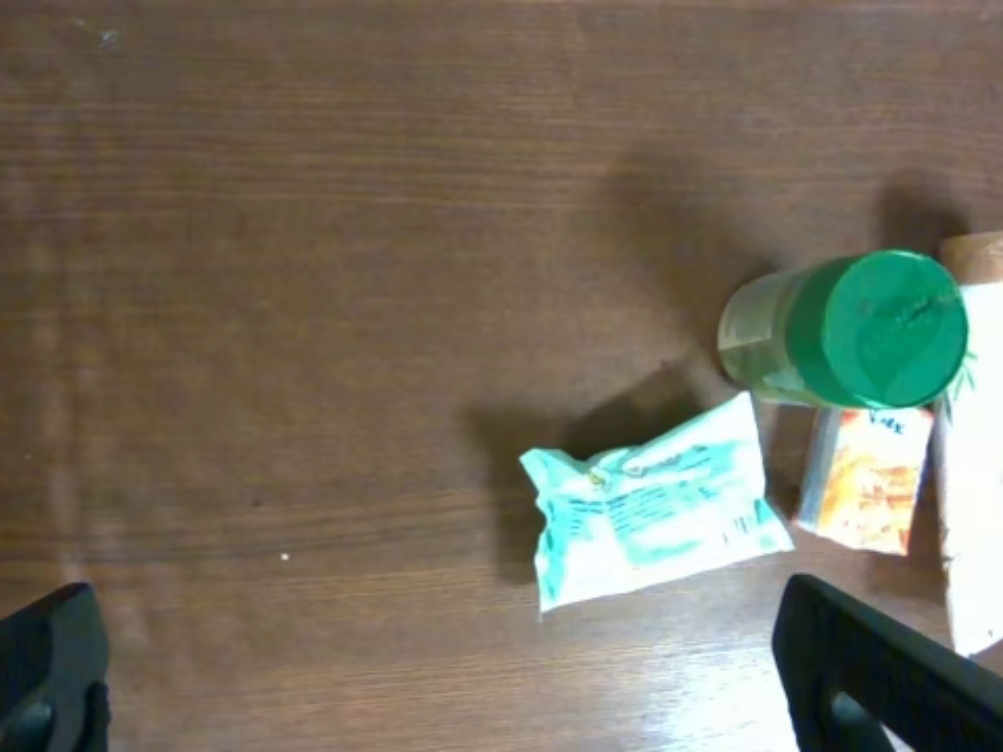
the ribbed green lid at [876, 324] distance from viewpoint (metres):
0.27
the ribbed green lid at [876, 324] width across (metres):
0.07
